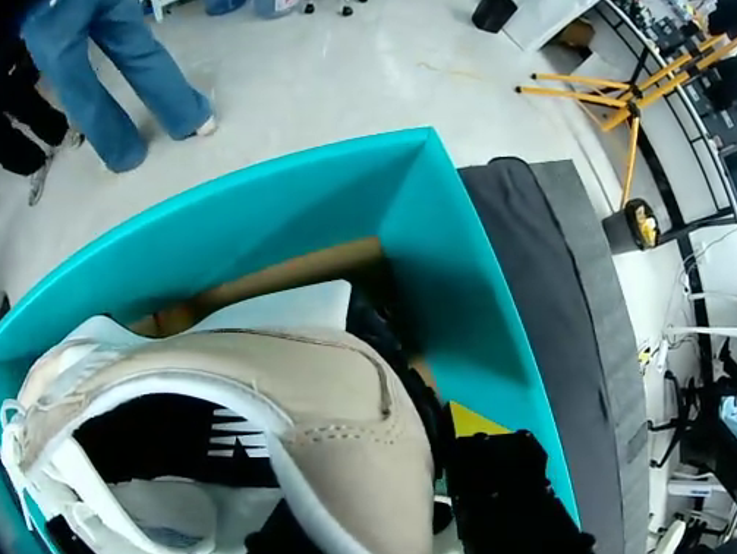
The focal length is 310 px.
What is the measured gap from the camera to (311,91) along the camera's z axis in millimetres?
1171

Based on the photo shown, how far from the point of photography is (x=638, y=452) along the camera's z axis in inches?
10.86

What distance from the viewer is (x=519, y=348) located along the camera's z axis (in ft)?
0.41

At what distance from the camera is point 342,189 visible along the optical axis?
0.16 metres

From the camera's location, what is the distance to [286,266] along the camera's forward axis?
245 mm

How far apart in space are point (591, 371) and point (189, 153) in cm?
140.5

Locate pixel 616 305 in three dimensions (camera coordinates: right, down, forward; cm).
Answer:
(32.2, 3.5, 30.8)

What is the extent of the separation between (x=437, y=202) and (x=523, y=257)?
0.19 meters

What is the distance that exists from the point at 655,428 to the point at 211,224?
221.2cm

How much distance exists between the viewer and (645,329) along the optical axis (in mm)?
1245

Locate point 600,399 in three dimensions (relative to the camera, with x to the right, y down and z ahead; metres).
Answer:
(0.279, 0.152, 0.278)

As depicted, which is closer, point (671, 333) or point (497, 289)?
point (497, 289)

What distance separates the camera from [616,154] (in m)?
1.48

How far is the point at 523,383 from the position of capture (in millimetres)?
125

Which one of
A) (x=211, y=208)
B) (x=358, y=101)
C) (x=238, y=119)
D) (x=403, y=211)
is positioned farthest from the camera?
(x=358, y=101)

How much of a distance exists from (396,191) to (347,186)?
40mm

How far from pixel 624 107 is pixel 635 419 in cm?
172.0

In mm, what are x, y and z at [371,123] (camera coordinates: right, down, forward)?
(-9, -642, 1185)

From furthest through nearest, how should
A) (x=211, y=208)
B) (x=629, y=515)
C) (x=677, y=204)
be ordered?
1. (x=677, y=204)
2. (x=629, y=515)
3. (x=211, y=208)

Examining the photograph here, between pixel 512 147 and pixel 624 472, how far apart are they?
1.43m

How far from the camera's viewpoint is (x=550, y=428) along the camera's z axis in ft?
0.39

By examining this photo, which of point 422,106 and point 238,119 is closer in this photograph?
point 238,119
